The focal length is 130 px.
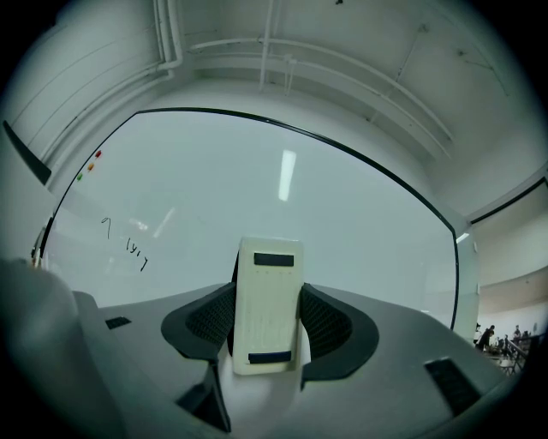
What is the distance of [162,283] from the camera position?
106 millimetres

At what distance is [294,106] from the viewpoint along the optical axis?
102.7 centimetres

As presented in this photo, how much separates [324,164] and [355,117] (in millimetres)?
1821

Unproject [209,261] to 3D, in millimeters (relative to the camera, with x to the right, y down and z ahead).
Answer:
(-64, 42, 121)

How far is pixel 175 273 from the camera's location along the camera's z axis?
112 millimetres

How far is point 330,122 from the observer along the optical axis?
3.350 feet

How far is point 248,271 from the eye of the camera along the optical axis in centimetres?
9.2

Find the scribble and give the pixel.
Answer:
(138, 254)

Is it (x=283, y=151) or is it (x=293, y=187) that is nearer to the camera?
(x=293, y=187)

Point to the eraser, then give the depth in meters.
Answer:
[267,291], 0.089 meters

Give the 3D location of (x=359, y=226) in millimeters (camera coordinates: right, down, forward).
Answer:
(110, 10, 147)

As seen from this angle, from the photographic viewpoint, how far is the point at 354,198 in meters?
0.164

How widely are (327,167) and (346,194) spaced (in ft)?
0.168

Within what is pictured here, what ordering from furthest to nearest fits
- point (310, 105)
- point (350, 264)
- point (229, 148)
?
point (310, 105) → point (229, 148) → point (350, 264)

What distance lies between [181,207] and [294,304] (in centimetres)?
16.1

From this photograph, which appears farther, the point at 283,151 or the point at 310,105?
the point at 310,105

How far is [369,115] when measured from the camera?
3.871ft

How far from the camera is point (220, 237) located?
5.16 inches

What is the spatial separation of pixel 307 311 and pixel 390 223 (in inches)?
6.99
